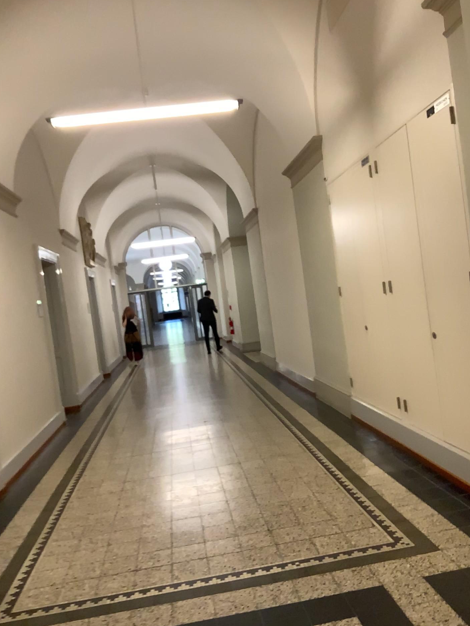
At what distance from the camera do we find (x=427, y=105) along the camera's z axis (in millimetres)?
3372

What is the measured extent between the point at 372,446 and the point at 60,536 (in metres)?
2.58

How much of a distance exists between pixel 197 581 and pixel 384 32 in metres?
3.79

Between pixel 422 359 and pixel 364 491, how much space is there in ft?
3.39

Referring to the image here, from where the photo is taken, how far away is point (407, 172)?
12.4ft

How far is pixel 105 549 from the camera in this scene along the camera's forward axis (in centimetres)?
331

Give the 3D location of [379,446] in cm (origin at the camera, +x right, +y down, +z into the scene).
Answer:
(124, 114, 460)

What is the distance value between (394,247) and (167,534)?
105 inches

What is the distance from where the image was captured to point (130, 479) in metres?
4.59

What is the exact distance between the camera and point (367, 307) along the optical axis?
4946 mm

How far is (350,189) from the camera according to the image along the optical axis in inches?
197

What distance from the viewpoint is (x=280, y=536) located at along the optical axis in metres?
3.19

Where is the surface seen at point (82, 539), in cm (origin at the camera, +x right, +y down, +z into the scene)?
(-99, 147, 350)

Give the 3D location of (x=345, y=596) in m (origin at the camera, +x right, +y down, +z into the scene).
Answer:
(0.51, 1.31, 2.49)

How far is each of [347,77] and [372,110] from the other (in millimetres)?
540

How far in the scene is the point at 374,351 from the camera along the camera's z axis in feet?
16.1

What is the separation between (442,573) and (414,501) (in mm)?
846

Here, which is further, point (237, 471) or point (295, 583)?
point (237, 471)

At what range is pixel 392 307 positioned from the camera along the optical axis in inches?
173
